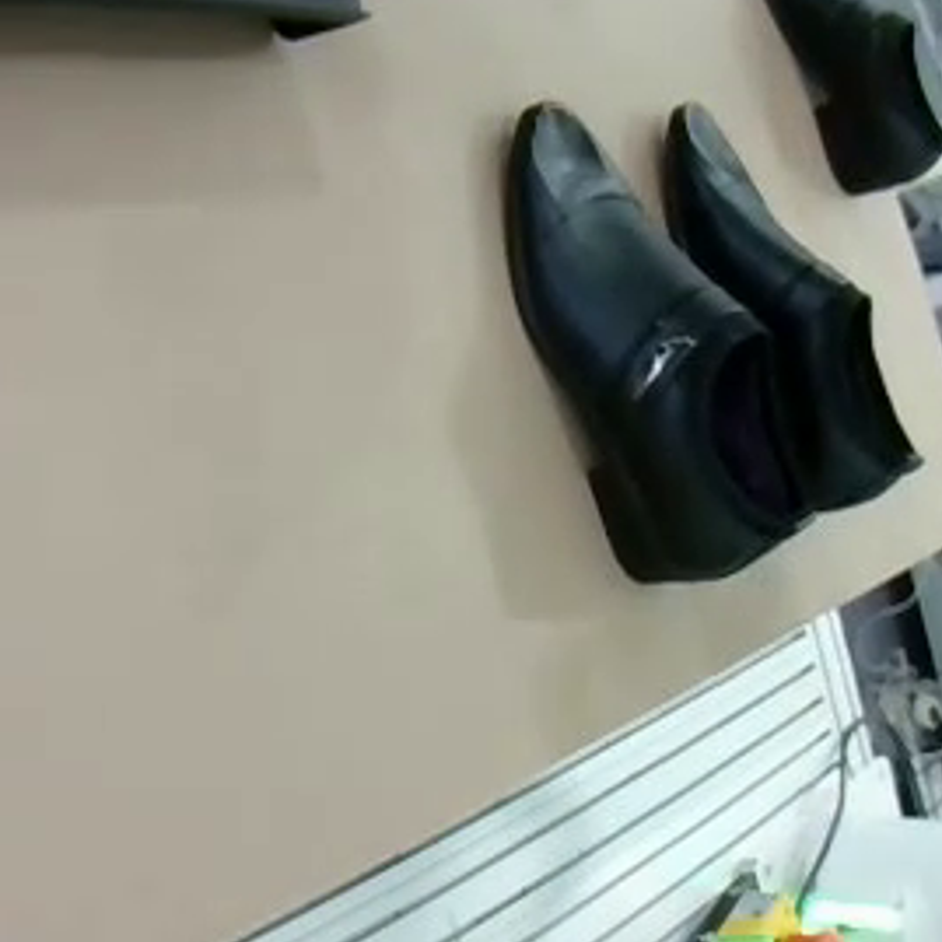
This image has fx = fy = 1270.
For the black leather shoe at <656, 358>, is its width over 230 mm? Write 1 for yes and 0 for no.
0
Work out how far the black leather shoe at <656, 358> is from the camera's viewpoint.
Roughly 61.4 cm.
